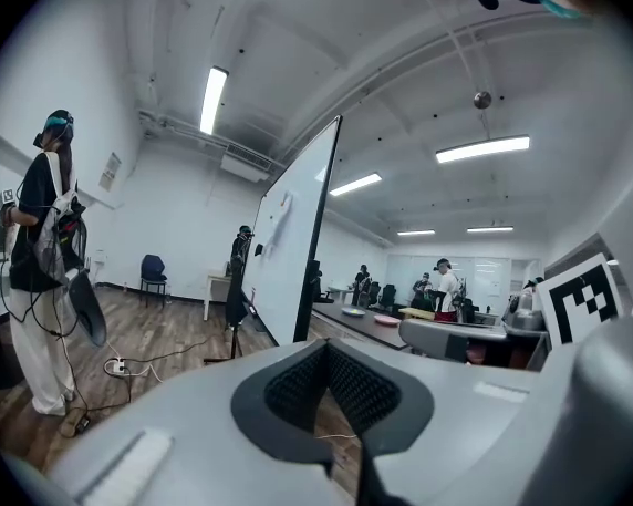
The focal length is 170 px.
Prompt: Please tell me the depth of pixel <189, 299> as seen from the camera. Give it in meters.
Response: 3.099

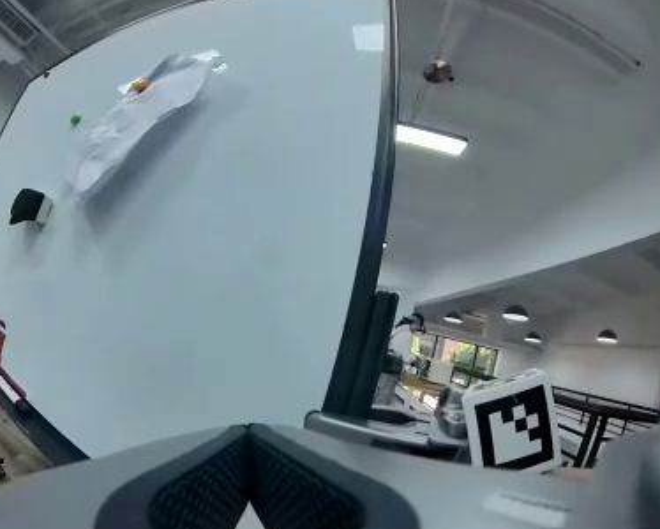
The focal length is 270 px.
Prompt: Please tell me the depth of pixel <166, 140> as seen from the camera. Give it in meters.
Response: 0.313

